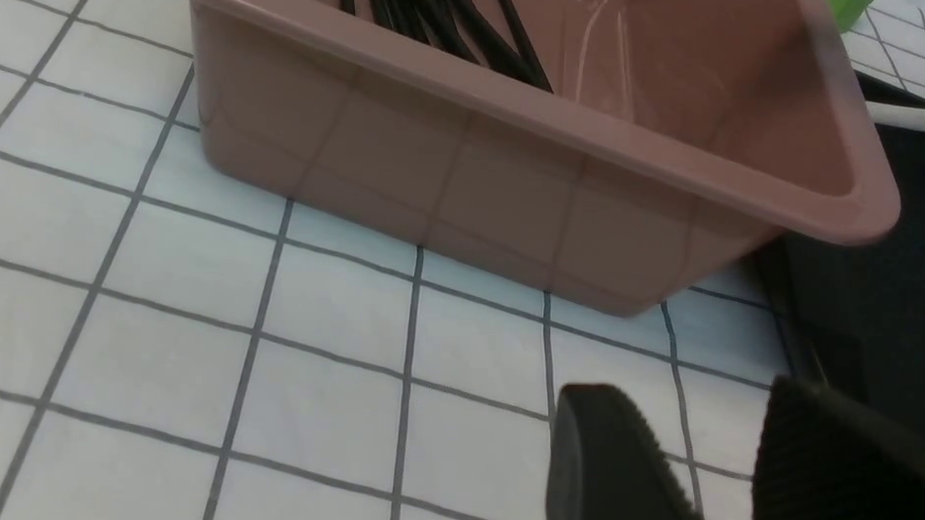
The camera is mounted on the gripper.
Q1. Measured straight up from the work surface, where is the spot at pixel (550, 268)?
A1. about 1.8 centimetres

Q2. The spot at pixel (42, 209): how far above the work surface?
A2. about 0.0 centimetres

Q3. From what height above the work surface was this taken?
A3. about 22.2 centimetres

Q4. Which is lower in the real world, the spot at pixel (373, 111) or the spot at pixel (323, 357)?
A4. the spot at pixel (323, 357)

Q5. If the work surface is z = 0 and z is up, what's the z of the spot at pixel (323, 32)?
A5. about 9.2 centimetres

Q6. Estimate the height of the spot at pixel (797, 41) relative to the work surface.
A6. about 8.8 centimetres

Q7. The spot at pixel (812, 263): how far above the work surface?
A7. about 1.6 centimetres

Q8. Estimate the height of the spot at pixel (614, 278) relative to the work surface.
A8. about 2.6 centimetres

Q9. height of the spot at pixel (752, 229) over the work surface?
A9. about 7.2 centimetres

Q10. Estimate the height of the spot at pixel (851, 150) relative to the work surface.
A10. about 9.3 centimetres

